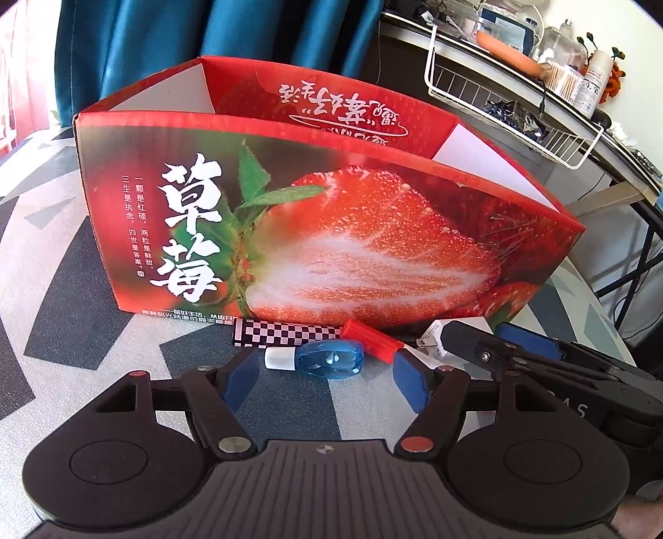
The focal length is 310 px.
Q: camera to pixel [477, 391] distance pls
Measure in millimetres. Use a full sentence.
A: Measured from the camera, pixel [477, 391] is 85 mm away.
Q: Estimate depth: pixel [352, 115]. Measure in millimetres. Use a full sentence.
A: The range from the camera to pixel [352, 115] is 302 mm.
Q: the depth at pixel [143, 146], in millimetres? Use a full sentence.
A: In this image, the depth of pixel [143, 146] is roughly 101 mm.
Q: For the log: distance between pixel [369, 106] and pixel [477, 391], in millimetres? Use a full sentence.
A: The 3D distance between pixel [369, 106] and pixel [477, 391] comes to 307 mm.
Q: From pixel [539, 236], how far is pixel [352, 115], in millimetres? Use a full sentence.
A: A straight line from pixel [539, 236] to pixel [352, 115] would be 234 mm long.
